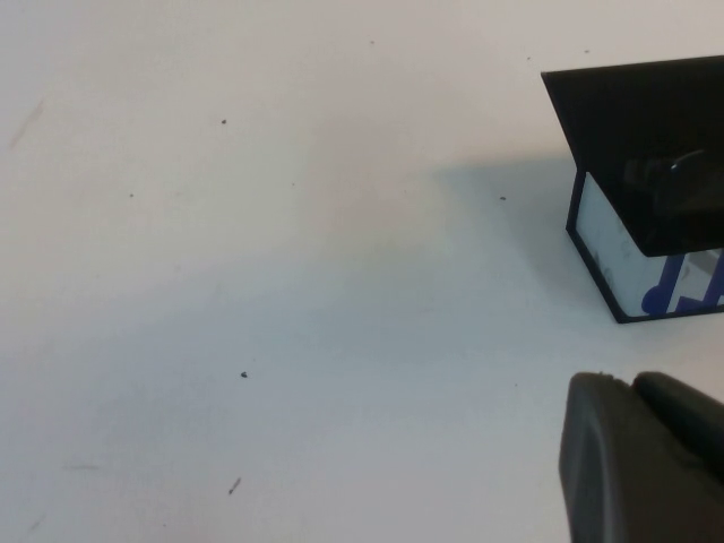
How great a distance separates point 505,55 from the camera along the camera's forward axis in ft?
1.57

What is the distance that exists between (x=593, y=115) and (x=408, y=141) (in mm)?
124

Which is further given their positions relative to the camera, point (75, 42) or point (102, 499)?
point (75, 42)

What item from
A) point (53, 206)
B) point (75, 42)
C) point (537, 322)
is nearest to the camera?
point (537, 322)

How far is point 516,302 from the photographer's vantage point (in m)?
0.31

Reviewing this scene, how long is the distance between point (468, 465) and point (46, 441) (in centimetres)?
16.3

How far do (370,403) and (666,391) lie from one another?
0.18 m

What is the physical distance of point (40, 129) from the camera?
45.0cm

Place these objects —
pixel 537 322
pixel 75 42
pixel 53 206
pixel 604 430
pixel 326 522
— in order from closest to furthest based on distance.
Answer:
pixel 604 430 < pixel 326 522 < pixel 537 322 < pixel 53 206 < pixel 75 42

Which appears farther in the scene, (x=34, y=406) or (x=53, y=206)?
(x=53, y=206)

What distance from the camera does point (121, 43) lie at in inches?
21.26

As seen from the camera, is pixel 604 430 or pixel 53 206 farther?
pixel 53 206

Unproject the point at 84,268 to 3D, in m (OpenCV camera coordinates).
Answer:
(-0.137, -0.006, 0.344)

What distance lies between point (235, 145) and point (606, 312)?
0.24 m

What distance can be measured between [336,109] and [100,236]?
6.75 inches

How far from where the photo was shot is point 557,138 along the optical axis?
402 mm

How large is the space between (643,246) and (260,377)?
16.4 centimetres

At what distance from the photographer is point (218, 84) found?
48.0 centimetres

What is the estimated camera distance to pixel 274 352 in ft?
0.97

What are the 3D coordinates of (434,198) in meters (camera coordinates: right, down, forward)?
(0.042, -0.044, 0.367)

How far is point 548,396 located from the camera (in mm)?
269

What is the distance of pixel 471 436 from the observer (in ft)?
0.85

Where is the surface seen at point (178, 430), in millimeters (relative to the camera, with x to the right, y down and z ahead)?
(-70, 59, 268)
